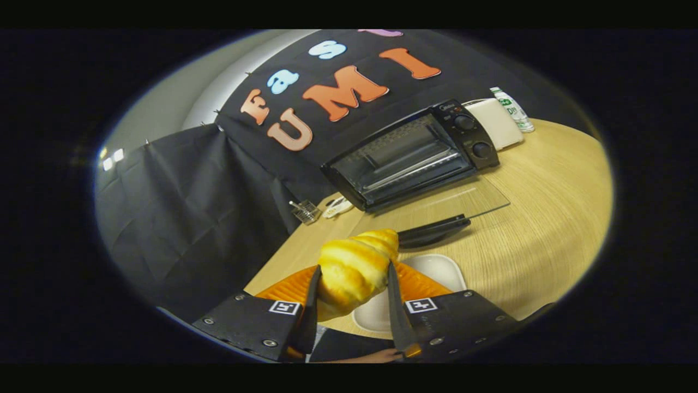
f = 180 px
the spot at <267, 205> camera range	106.2 centimeters.
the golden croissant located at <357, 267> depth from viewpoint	12.5 centimeters.
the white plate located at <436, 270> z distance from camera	20.7 centimeters.
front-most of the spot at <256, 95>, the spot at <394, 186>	The spot at <394, 186>.
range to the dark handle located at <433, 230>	23.2 centimeters.
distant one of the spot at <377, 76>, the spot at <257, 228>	The spot at <257, 228>.
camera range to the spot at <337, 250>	13.9 centimeters.
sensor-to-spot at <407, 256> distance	27.1 centimeters.
